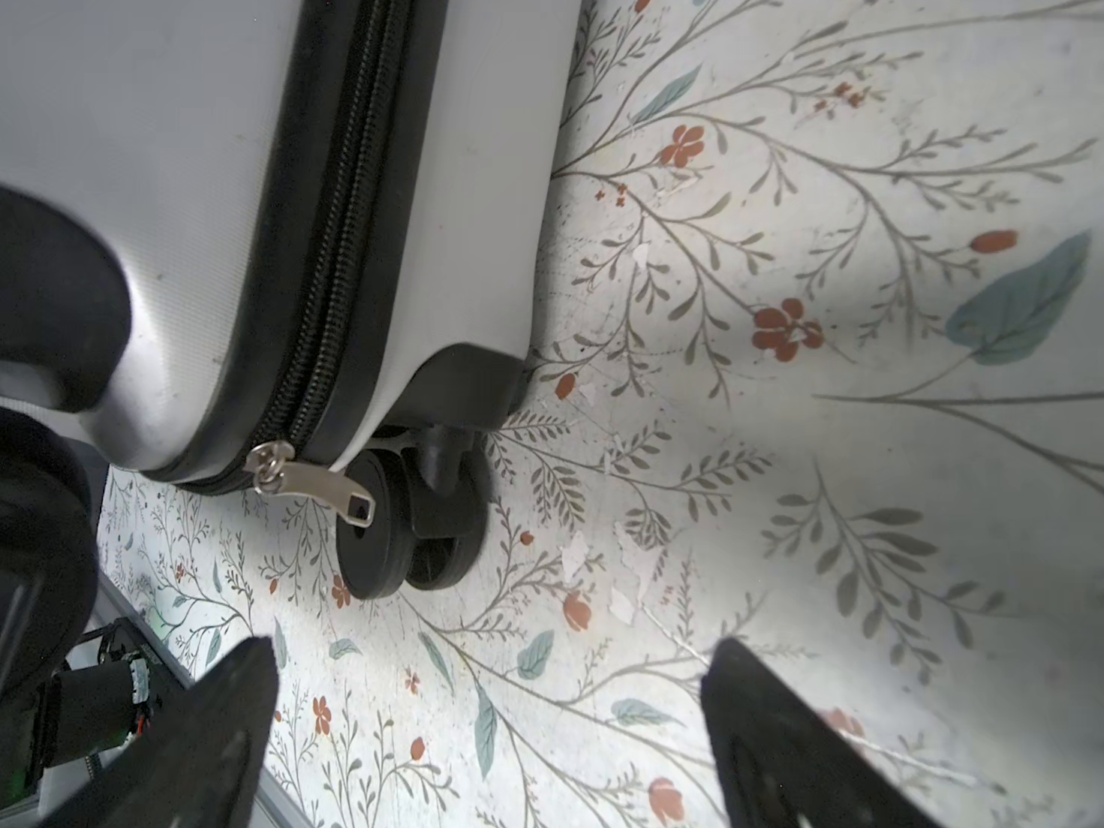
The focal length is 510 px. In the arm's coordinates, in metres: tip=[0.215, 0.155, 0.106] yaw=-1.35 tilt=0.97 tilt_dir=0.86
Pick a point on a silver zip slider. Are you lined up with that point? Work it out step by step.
Silver zip slider: at (278, 476)
Where the gripper would land if lowered straight down: (677, 603)
Error right in the image ≈ -0.061 m
Error up in the image ≈ 0.036 m
Image right, in the arm's axes = (cos(yaw), sin(yaw)) = (cos(-1.35), sin(-1.35)) = (0.219, -0.976)
Image up, in the arm's axes = (-sin(yaw), cos(yaw)) = (0.976, 0.219)
Move = error right × image right + error up × image up = -0.061 × (0.219, -0.976) + 0.036 × (0.976, 0.219) = (0.022, 0.067) m
Goal = tip + move = (0.215, 0.155) + (0.022, 0.067) = (0.237, 0.222) m
Length of the move = √(0.022² + 0.067²) = 0.071 m
Lined up (within 0.02 m)? 0.071 ≥ 0.02, so no
